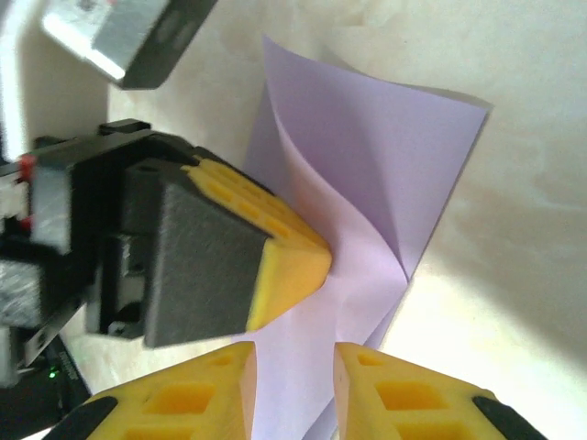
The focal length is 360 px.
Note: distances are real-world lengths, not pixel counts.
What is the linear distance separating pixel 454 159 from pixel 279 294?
7.2cm

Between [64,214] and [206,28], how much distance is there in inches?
5.82

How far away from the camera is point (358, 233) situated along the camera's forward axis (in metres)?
0.139

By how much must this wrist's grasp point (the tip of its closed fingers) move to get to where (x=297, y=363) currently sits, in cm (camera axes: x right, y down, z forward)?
(0.1, 2.9, 7.1)

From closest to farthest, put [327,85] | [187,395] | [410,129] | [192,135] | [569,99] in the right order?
[187,395] < [569,99] < [410,129] < [327,85] < [192,135]

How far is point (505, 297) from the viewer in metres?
0.107

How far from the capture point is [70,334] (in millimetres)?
381

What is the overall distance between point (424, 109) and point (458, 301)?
6.4 cm

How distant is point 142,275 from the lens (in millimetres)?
119

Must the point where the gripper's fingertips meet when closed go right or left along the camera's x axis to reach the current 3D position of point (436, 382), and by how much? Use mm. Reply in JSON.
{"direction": "right", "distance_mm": 27}

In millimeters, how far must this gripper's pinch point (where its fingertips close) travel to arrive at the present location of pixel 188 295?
42

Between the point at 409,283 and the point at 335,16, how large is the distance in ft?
0.347

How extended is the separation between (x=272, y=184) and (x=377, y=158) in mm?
54

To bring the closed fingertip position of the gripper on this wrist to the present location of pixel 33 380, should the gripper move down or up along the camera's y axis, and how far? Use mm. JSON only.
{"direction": "down", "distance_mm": 121}

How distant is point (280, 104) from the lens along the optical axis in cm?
16.2

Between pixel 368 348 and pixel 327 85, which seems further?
pixel 327 85

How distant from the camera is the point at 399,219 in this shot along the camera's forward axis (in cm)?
12.8

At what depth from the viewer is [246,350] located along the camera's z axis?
84 millimetres

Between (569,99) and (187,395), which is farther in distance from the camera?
(569,99)

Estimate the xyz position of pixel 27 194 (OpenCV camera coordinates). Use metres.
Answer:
(-0.066, -0.007, 0.088)

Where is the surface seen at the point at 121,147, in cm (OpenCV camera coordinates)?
(-5.3, -2.4, 11.0)

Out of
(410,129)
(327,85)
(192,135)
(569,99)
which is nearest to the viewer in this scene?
(569,99)

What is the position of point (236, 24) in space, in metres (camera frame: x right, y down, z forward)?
(-0.029, -0.099, 0.178)

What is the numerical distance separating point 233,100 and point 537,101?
13.2 centimetres

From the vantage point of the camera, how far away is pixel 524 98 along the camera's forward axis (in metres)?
0.101

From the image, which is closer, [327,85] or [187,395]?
[187,395]

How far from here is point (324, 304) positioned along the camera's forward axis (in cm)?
15.3
